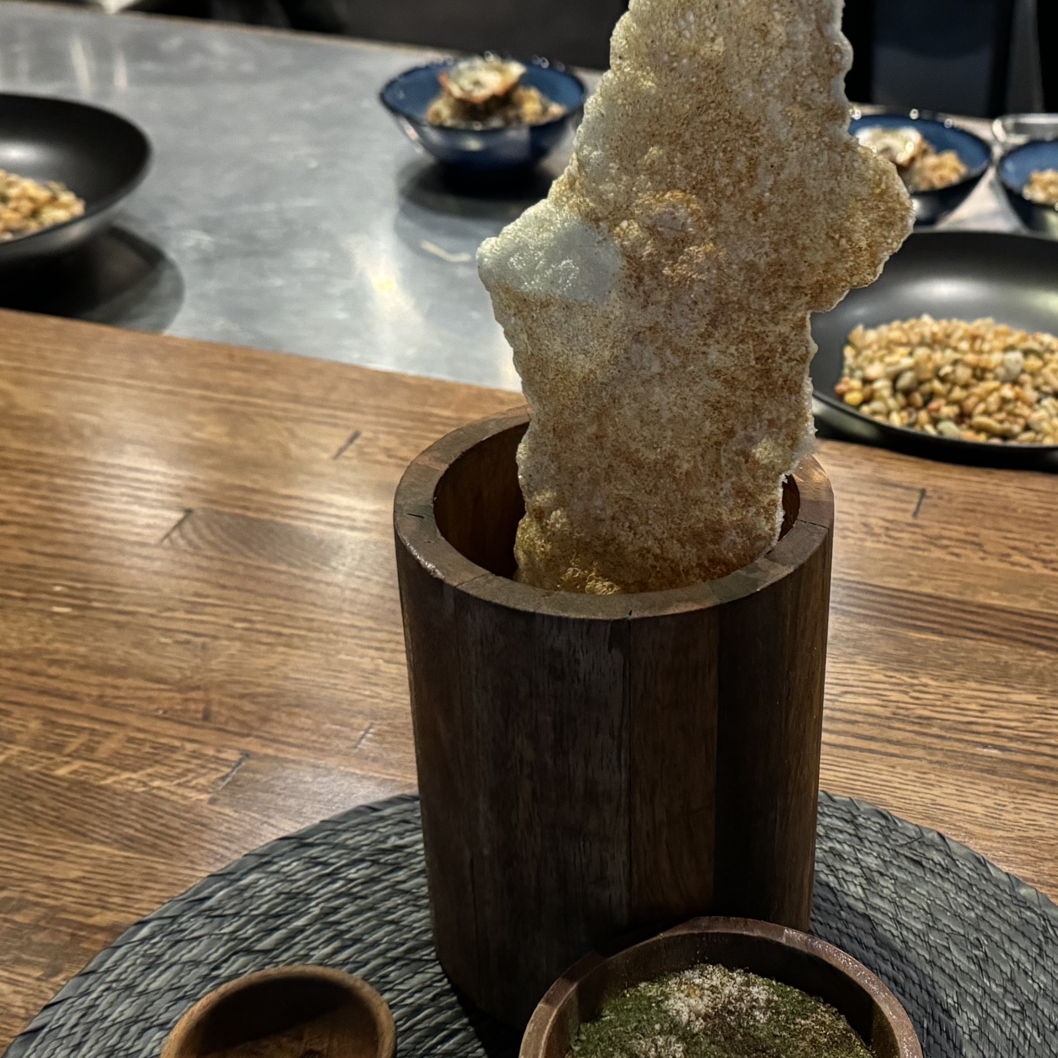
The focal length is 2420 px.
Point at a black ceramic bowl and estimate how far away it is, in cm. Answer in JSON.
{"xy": [1057, 306], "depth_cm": 122.4}
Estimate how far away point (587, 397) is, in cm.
67.8
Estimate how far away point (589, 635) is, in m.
0.652
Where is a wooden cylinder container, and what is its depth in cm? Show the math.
Pixel: (604, 733)
Edges: (519, 413), (649, 924)
Size in the image = √((649 − 519)² + (924 − 413)²) = 527 px
Real size ≈ 14.9 cm
Depth = focal length × real size / size in the image = 2420 × 14.9 / 527 = 68.4 cm
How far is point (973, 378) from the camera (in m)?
1.124
